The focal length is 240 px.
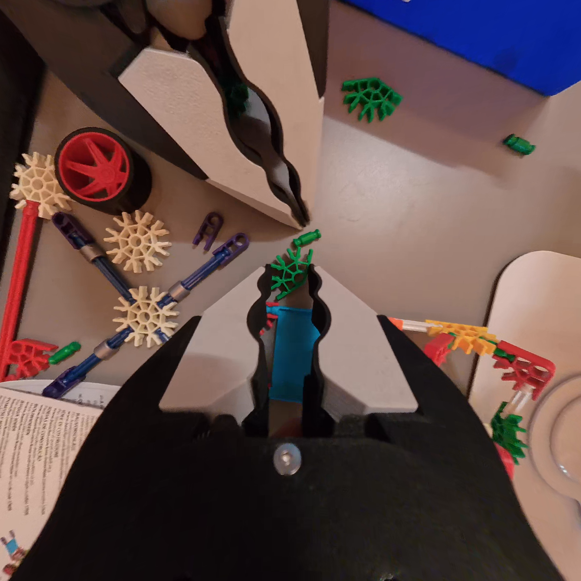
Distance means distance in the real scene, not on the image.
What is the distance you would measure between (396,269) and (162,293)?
150 millimetres

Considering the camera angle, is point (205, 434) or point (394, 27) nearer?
point (205, 434)

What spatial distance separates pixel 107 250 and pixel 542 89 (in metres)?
0.293

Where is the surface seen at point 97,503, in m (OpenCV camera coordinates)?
(-0.037, 0.040, 0.046)

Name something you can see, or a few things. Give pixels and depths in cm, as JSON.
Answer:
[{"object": "green connector", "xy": [290, 273], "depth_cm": 14.9}]

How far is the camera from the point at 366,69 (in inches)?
6.07

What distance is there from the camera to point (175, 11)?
0.087 m

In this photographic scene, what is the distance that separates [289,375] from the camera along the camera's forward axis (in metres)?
0.157

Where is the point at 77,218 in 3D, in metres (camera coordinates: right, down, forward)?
(-0.133, -0.045, 0.152)

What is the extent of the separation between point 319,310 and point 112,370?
0.145 m

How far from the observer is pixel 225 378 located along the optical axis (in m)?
0.070

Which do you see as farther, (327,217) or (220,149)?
(327,217)

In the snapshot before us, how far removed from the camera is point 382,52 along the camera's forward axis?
0.154m

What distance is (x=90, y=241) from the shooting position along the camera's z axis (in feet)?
0.489

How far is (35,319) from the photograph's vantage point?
154mm

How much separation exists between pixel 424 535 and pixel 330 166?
6.60 inches

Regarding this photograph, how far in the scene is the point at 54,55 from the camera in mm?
72

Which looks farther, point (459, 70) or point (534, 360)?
point (459, 70)
